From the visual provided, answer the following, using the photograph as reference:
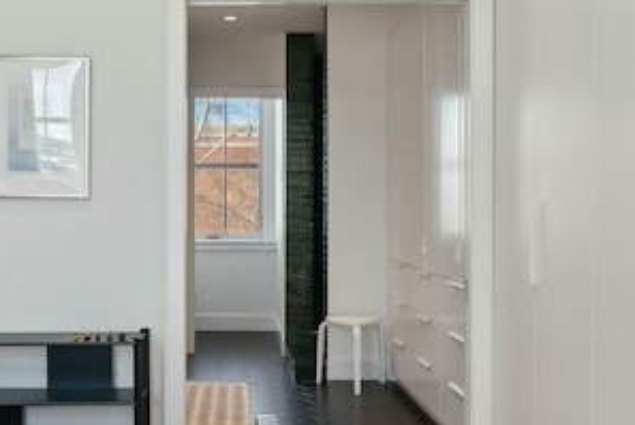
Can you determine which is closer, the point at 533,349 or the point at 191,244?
the point at 533,349

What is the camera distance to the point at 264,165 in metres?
8.56

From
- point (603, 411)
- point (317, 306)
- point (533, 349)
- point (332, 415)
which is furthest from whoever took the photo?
point (317, 306)

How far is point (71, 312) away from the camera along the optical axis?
350 cm

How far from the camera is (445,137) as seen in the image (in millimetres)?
4467

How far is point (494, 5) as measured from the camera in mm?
3628

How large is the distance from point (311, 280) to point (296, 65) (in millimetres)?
1705

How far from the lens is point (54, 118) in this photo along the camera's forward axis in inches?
137

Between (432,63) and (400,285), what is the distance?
156cm

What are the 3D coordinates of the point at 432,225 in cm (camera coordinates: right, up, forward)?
(63, -7, 476)

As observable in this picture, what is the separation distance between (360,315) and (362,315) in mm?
15

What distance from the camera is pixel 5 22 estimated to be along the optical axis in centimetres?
346

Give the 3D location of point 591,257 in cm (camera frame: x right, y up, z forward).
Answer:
(85, -14, 271)

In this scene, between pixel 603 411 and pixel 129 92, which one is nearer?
pixel 603 411

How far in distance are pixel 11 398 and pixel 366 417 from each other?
2.24m

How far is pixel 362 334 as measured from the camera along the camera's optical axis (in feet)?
19.2

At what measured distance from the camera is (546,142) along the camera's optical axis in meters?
3.07

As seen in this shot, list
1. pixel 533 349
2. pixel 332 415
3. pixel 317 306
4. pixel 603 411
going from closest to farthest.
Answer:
pixel 603 411 → pixel 533 349 → pixel 332 415 → pixel 317 306

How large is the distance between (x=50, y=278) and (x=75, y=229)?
0.24 m

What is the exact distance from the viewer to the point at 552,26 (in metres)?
3.00

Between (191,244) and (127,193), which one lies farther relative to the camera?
(191,244)

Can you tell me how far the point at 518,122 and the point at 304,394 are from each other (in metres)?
2.76

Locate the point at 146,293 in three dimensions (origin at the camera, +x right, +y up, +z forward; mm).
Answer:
(-742, -351, 3538)
